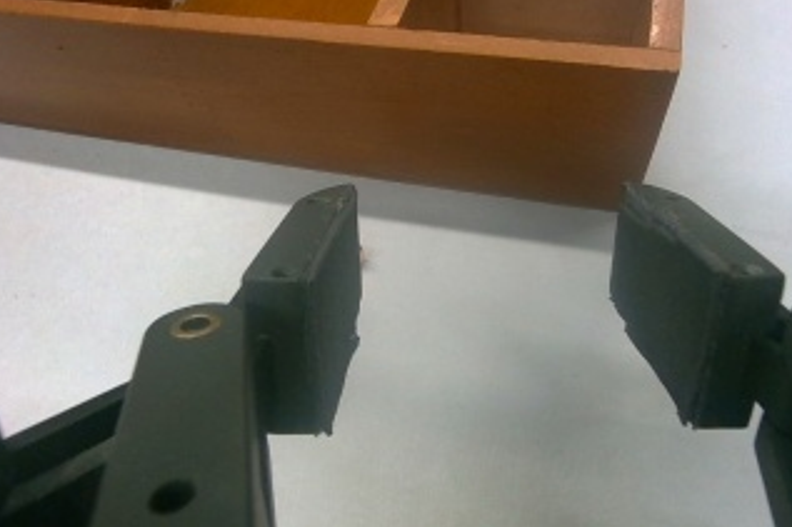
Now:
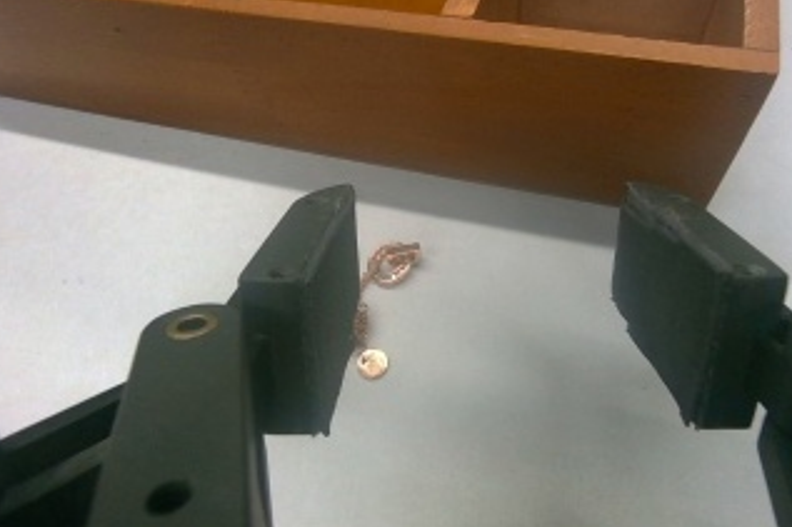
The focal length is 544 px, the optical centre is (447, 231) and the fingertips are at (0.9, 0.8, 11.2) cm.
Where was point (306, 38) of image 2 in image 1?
[241, 51]
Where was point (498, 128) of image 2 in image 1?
[432, 132]
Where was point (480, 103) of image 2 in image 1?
[412, 108]
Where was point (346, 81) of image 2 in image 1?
[284, 91]
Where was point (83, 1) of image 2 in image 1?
[24, 21]
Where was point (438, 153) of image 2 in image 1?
[379, 158]
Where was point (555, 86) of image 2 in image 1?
[479, 89]
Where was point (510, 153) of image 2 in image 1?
[447, 155]
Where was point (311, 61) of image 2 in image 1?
[249, 73]
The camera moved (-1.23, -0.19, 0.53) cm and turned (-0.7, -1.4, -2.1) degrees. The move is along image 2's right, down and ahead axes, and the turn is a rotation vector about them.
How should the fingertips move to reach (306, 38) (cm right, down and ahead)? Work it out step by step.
Same point in image 1: (241, 51)
Lens distortion: small
With the camera's turn undone = (241, 51) rotated by (0.7, 1.4, 2.1) degrees = (262, 38)
Disparity in x = 262 - 306 = -44 px
Pixels from centre = 262 - 447 = -185 px
Depth = (focal length * move right - pixels from centre * move ahead) / disparity = (544 * (-1.23) - (-185) * 0.53) / (-44) = (-669.12 - (-98.05)) / (-44) = -571.07 / (-44) = 13.0 cm
Right of the camera = (x - centre x) * depth / focal length = (306 - 447) * 13.0 / 544 = -3.4 cm
Down from the camera = (y - centre y) * depth / focal length = (38 - 231) * 13.0 / 544 = -4.6 cm
From the fingertips = (right, down, depth) - fingertips = (-3.4, -4.6, 13.0) - (0.9, 0.8, 11.2) = (-4.3, -5.4, 1.8) cm
Would the fingertips close on that exact spot? no
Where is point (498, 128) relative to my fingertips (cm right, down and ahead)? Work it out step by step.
Same point in image 1: (432, 132)
Lens distortion: small
With the camera's turn undone = (432, 132) rotated by (0.7, 1.4, 2.1) degrees = (449, 125)
Disparity in x = 449 - 498 = -49 px
Pixels from centre = 449 - 447 = 2 px
Depth = (focal length * move right - pixels from centre * move ahead) / disparity = (544 * (-1.23) - 2 * 0.53) / (-49) = (-669.12 - 1.06) / (-49) = -670.18 / (-49) = 13.7 cm
Right of the camera = (x - centre x) * depth / focal length = (498 - 447) * 13.7 / 544 = 1.3 cm
Down from the camera = (y - centre y) * depth / focal length = (128 - 231) * 13.7 / 544 = -2.6 cm
From the fingertips = (right, down, depth) - fingertips = (1.3, -2.6, 13.7) - (0.9, 0.8, 11.2) = (0.4, -3.4, 2.5) cm
Would the fingertips close on that exact spot? no
